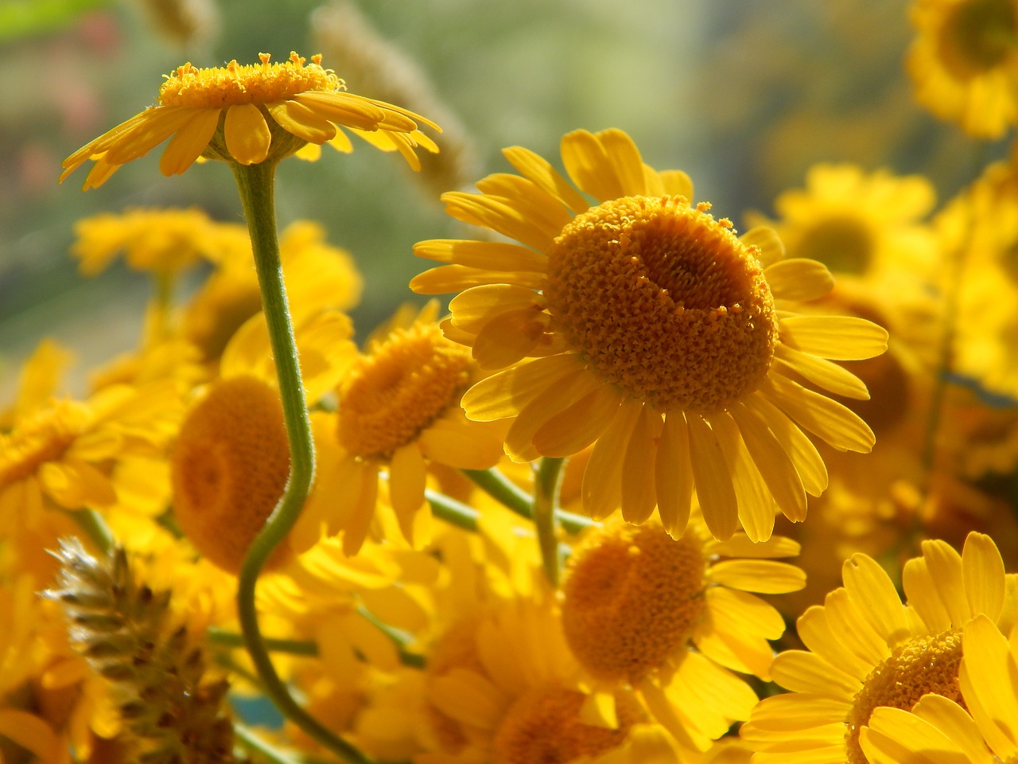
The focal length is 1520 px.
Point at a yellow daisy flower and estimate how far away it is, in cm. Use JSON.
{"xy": [647, 338], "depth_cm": 9.3}
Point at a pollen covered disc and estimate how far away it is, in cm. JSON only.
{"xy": [662, 302], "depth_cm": 9.3}
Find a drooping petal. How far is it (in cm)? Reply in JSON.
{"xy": [833, 337], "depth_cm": 9.9}
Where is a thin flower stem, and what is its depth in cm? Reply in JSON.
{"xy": [548, 513], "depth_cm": 10.3}
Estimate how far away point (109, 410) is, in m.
0.120
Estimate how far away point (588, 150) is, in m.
0.103
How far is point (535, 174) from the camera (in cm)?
10.1
